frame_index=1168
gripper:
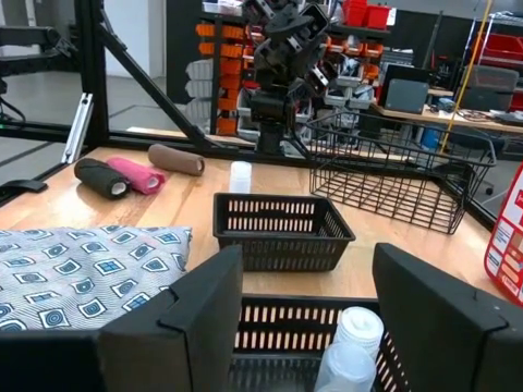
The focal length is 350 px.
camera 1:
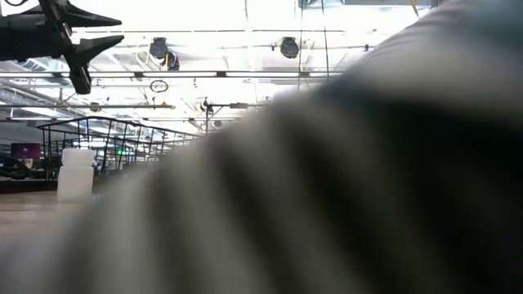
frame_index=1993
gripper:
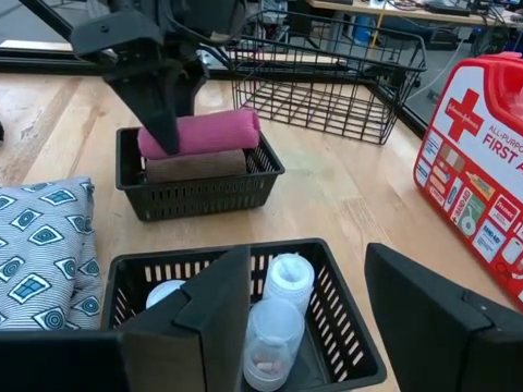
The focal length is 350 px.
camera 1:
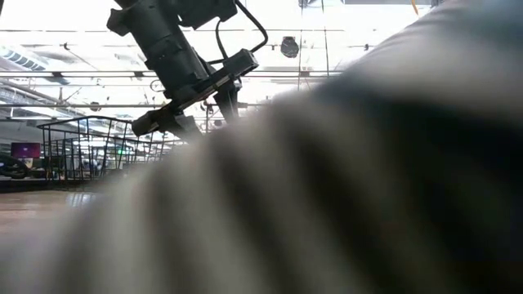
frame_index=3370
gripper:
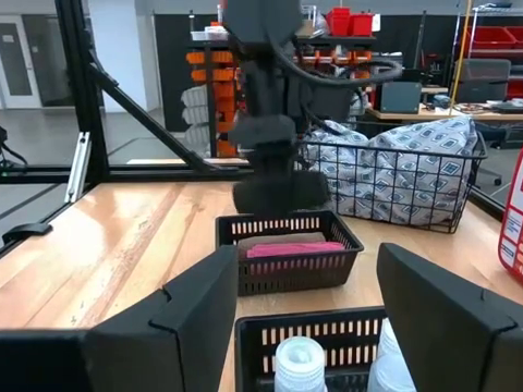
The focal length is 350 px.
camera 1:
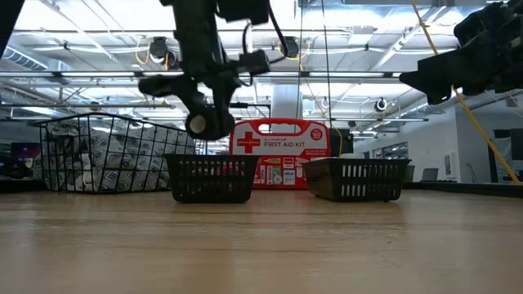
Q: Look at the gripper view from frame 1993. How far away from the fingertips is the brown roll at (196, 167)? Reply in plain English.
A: About 28.3 centimetres.
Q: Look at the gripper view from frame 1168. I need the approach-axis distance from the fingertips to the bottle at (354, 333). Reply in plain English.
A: Around 10.0 centimetres to go.
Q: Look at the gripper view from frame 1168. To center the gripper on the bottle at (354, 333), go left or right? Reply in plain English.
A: From what I can see, right.
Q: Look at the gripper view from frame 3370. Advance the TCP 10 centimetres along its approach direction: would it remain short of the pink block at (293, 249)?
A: Yes
